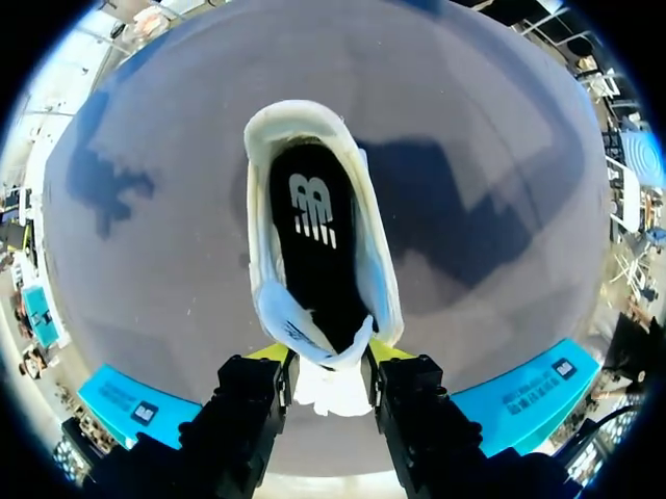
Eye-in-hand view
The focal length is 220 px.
Estimate how far the point at <324, 117> lies from the insole at pixel <317, 239> in the physical scene. Measure in centimetres. Reply in plain English. Answer: About 10.2 centimeters apart.
Along the viewing direction, how far away is the point at <173, 316> (centimetres)? Reply in plain English. Answer: Around 22.7 centimeters.
Depth check: is the point at <415, 105> in front of the point at <324, 117> from the camera's point of view? Answer: nope
How long would a straight line from the point at <415, 105> to the point at <209, 135> be (centimetres)? Reply in plain English. Answer: Approximately 21.4 centimeters.
Depth reading at the insole at pixel <317, 239> (centimetres)? Reply in plain English. Answer: About 16.7 centimeters from the camera.
For this image, determine the depth of the point at <151, 251>. Measure in centimetres. Reply in plain English. Answer: Approximately 20.7 centimeters.
